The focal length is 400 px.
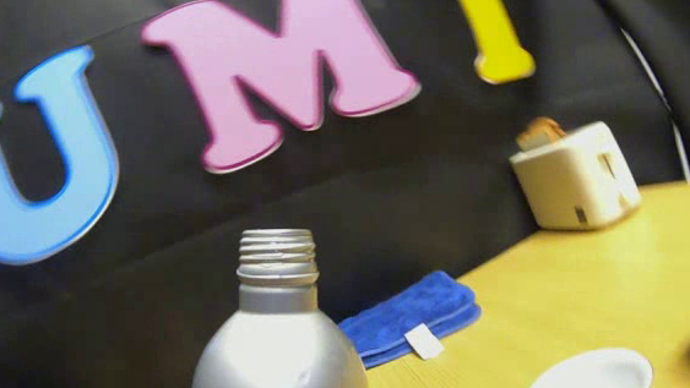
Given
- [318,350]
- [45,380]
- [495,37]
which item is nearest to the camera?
[318,350]

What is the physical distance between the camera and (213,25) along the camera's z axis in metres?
0.49

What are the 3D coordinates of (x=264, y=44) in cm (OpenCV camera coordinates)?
(-10.4, -24.3, 51.0)

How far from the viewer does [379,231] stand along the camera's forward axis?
549 millimetres

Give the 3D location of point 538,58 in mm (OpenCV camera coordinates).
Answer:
(383, -310, 662)

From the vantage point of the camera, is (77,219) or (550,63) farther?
(550,63)

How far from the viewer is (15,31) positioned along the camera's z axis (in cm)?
40.1

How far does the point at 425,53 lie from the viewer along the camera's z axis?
1.945ft

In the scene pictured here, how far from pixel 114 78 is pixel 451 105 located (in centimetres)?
49.8

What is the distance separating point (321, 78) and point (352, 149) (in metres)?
0.12

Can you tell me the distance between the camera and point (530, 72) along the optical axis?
658 millimetres

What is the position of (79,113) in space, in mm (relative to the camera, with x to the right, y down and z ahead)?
(-350, -140, 435)

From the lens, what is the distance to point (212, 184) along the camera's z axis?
1.594 feet

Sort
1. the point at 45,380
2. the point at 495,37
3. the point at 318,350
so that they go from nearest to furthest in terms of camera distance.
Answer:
1. the point at 318,350
2. the point at 45,380
3. the point at 495,37

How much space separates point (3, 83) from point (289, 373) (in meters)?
0.63

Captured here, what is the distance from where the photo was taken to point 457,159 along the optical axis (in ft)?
1.95

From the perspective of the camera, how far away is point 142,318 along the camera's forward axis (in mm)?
446

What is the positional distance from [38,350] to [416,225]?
60.2 cm

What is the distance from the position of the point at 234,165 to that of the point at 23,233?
317 mm

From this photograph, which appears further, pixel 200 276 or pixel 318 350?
pixel 200 276

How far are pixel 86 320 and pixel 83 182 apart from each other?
0.710 feet

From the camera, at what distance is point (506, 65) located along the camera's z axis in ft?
2.11
